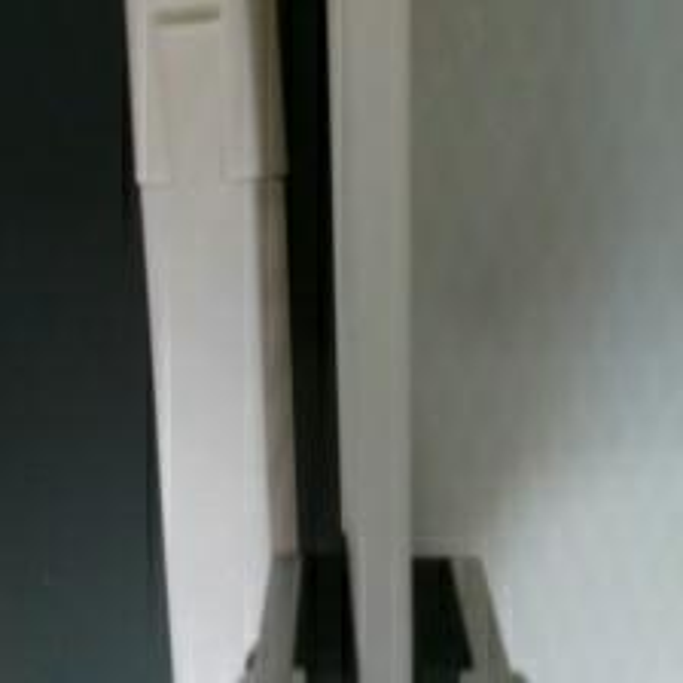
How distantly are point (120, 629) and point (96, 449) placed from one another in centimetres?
2.8

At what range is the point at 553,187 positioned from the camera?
0.088 metres

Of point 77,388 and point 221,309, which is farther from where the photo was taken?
point 77,388

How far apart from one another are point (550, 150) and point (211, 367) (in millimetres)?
65

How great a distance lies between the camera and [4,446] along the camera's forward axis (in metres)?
0.123

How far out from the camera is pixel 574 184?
8.8 cm

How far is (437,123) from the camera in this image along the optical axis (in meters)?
0.088

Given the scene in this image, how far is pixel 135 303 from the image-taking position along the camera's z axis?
118 millimetres

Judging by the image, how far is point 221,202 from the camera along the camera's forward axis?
8.5 centimetres

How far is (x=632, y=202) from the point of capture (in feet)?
0.286

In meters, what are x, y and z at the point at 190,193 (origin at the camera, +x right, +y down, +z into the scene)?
(-0.027, -0.014, 0.085)

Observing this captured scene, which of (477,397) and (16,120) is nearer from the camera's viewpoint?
(477,397)

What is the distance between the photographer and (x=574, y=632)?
96 mm

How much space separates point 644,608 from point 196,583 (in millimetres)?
88

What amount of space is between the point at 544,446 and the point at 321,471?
4.3 cm

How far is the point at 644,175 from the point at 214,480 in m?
0.084

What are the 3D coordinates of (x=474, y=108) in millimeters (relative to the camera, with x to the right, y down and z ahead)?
(23, -23, 87)

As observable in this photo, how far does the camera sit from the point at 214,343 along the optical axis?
0.288ft

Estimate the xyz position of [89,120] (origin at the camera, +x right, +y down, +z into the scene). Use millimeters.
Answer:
(-60, -28, 113)

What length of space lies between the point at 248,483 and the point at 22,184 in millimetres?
74

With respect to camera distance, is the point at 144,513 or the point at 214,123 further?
the point at 144,513
